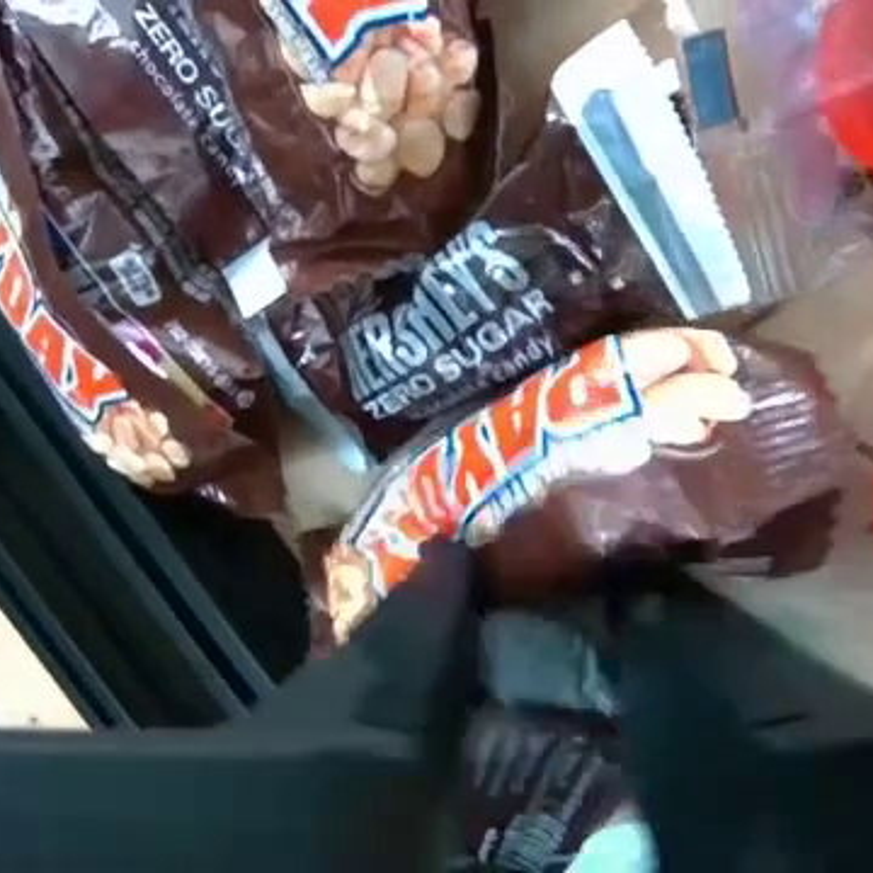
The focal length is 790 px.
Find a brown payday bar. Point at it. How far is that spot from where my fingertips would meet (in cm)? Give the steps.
Where the fingertips would meet: at (543, 581), depth ≈ 11.0 cm
Brown payday bar: at (672, 435), depth ≈ 8.1 cm
Forward = object depth - fingertip depth = 8.1 - 11.0 = -2.9 cm
Right of the fingertips ≈ 1.1 cm
Down from the fingertips ≈ -2.0 cm
Straight-line distance = √(forward² + right² + down²) = √((-2.9)² + 1.1² + (-2.0)²) = 3.7 cm
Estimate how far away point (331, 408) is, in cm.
12.0
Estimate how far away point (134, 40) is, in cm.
10.2
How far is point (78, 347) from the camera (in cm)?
11.8
